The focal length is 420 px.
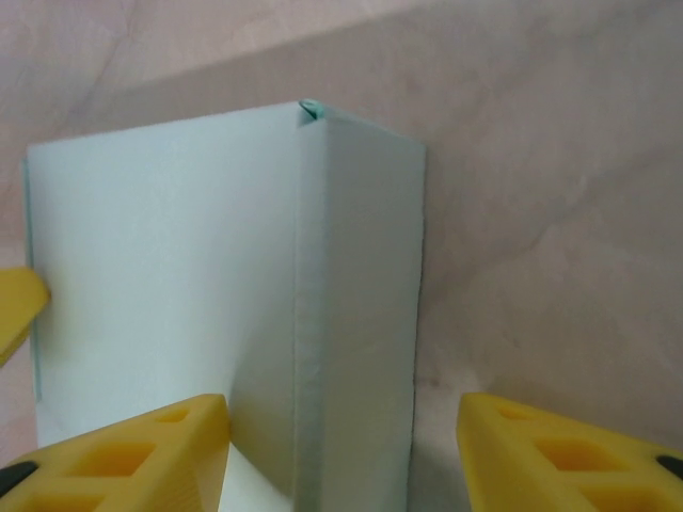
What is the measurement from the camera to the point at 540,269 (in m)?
0.090

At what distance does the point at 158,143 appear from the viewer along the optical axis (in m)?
0.111

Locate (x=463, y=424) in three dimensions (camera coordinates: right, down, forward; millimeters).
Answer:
(27, 36, 89)

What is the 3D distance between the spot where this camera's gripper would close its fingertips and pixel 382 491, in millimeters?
26

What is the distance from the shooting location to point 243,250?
0.091 meters

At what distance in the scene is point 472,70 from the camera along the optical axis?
0.095 meters

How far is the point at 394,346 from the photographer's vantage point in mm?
101

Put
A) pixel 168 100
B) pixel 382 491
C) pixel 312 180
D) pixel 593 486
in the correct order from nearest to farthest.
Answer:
pixel 593 486
pixel 312 180
pixel 382 491
pixel 168 100

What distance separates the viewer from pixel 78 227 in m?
0.142

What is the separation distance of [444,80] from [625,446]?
82 millimetres

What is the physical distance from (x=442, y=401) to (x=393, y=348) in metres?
0.021

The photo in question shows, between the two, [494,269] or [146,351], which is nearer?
[494,269]

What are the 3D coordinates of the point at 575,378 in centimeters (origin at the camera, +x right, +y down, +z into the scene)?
(5.0, 2.5, 8.7)

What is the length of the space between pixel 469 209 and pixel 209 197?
0.061 metres

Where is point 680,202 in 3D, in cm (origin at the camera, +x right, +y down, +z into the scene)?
(6.2, -1.0, 7.5)

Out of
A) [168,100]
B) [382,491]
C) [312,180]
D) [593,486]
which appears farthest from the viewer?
[168,100]

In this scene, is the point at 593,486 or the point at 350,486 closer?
the point at 593,486

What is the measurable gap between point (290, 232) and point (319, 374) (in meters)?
0.028

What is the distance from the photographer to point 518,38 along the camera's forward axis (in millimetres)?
88

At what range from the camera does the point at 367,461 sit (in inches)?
3.77

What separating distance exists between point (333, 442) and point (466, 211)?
0.059 metres

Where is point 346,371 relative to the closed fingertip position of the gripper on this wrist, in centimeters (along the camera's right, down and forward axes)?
(0.1, -1.1, -0.6)

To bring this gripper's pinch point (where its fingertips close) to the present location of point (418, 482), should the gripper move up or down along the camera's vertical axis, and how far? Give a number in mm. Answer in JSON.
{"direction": "down", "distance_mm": 26}

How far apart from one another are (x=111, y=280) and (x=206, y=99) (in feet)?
0.238

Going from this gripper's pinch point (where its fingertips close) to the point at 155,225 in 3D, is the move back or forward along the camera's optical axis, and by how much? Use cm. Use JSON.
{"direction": "forward", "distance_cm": 2.1}

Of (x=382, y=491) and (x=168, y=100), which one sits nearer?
(x=382, y=491)

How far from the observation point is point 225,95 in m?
0.147
